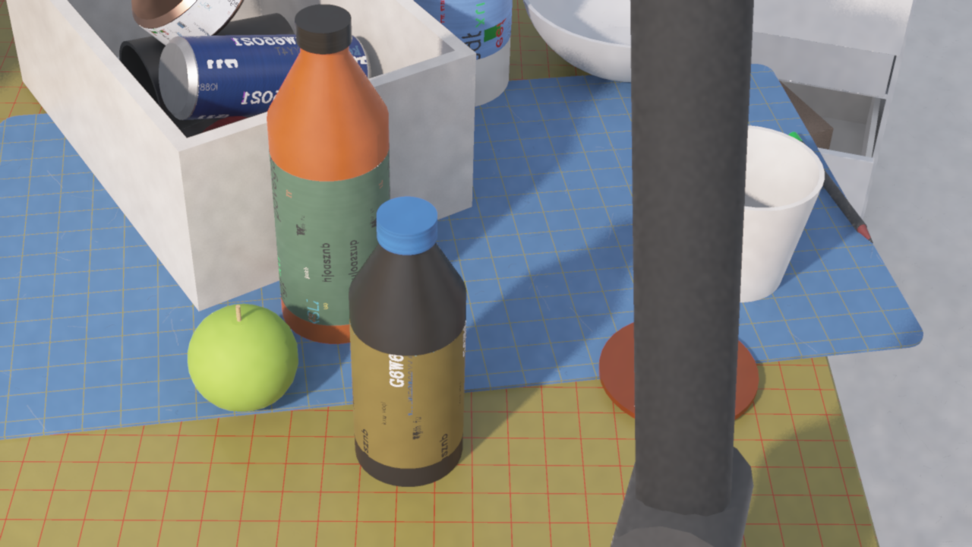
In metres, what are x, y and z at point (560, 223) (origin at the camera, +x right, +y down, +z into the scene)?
(0.050, -0.033, 0.997)

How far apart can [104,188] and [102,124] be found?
6.4 cm

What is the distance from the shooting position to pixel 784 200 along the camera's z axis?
95.0 cm

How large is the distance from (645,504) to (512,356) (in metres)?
0.26

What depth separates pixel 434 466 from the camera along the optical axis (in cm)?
81.5

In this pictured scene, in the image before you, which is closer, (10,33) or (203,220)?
(203,220)

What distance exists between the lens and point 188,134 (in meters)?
1.06

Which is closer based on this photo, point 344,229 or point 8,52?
point 344,229

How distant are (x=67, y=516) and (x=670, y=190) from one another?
419 mm

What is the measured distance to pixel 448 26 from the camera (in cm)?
105.1

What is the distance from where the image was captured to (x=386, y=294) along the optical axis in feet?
2.44

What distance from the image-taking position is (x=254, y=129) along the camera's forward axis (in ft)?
2.84

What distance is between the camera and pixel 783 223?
2.921 ft

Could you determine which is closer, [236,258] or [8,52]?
[236,258]

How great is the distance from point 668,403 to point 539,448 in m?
0.25

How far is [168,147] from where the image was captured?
0.86 meters

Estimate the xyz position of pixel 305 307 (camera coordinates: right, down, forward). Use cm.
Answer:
(-10.7, 2.0, 88.7)
